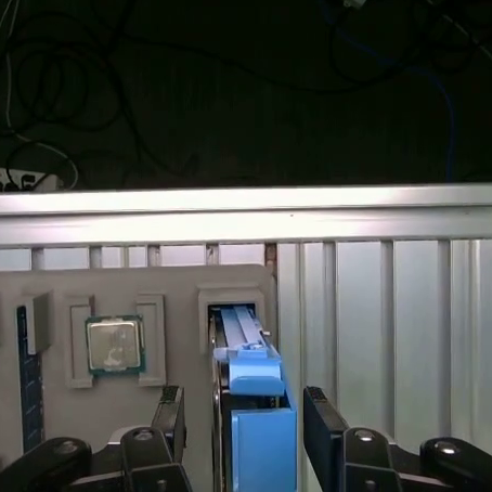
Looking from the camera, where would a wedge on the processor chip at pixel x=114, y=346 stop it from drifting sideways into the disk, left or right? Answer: right
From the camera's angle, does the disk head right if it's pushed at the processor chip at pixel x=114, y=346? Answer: no
